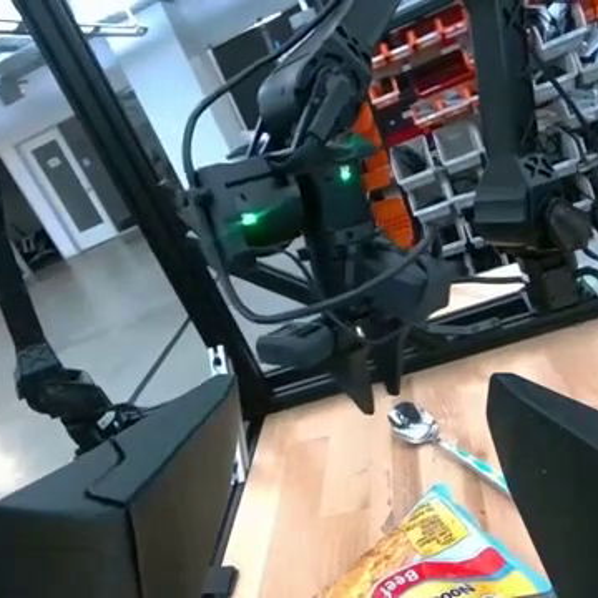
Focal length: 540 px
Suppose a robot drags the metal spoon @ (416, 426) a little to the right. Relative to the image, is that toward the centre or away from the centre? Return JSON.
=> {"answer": "away from the centre"}
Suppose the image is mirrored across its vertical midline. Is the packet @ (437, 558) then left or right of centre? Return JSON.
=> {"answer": "left"}
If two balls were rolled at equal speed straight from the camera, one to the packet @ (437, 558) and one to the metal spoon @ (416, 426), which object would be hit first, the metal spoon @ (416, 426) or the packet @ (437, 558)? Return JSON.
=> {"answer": "the packet"}
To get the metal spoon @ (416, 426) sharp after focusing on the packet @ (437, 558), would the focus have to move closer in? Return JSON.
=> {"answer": "no"}
